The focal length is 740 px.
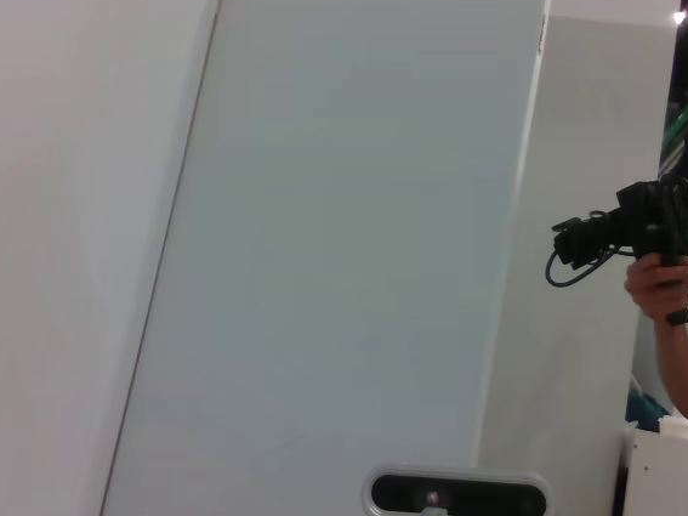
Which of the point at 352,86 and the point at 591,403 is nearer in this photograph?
the point at 352,86

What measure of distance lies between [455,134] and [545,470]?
3.884 ft

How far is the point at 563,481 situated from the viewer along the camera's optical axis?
176.1 cm

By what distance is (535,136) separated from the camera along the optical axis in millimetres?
1916

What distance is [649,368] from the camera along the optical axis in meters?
1.982

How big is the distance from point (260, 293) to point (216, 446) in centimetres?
17.5

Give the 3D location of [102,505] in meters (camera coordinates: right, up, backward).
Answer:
(-0.268, -0.275, -0.826)

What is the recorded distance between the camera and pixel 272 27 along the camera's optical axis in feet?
2.911

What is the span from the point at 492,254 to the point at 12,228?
481 millimetres

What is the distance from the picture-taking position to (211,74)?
88.7 centimetres

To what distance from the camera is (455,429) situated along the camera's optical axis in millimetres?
787

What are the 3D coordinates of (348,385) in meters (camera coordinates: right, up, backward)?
(0.005, -0.140, -0.808)

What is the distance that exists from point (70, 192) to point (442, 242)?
389 millimetres

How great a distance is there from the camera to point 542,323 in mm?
1831

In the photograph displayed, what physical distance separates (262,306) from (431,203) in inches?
8.78

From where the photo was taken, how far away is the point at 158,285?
855 mm

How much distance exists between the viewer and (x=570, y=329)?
5.969ft

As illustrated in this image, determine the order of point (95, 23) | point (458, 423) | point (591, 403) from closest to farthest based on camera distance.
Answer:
point (95, 23)
point (458, 423)
point (591, 403)

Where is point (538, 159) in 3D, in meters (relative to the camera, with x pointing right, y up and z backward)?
(0.496, 0.252, -1.904)

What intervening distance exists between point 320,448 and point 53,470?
0.881ft

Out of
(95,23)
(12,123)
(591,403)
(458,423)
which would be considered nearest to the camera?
(12,123)

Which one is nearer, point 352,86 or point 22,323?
point 22,323
